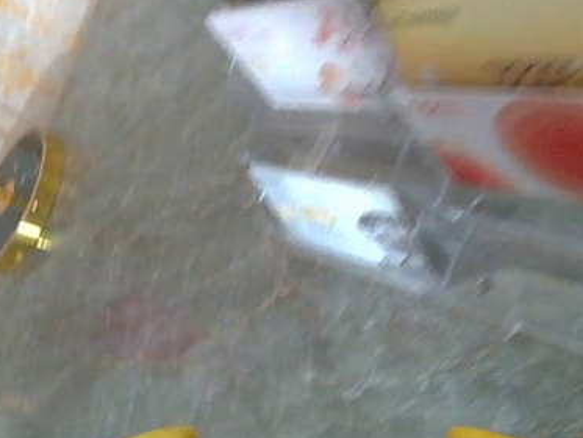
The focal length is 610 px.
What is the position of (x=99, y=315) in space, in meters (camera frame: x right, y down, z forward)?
(-0.140, 0.070, 0.451)

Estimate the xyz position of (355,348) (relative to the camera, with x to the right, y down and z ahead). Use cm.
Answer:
(2.9, 5.7, 27.1)

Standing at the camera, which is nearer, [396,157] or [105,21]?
[396,157]

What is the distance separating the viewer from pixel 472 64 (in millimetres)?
181

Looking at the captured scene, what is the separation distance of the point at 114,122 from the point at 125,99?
0.02 metres

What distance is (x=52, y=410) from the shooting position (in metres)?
0.45

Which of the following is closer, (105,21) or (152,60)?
(152,60)

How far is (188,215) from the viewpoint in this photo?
0.41m

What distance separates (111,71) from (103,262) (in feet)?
0.73

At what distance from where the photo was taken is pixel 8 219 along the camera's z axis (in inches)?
23.78

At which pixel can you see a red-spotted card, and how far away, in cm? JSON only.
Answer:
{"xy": [580, 146], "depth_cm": 16.6}

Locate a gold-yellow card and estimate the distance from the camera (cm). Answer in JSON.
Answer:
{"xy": [549, 13], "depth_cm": 15.1}

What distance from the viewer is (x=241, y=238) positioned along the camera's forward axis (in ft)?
1.18

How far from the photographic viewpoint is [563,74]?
0.16m

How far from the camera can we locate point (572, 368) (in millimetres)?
201

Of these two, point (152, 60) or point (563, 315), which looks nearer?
point (563, 315)

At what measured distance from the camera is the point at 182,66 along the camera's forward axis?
19.54 inches

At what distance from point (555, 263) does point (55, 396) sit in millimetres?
380

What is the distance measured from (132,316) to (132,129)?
0.18 metres
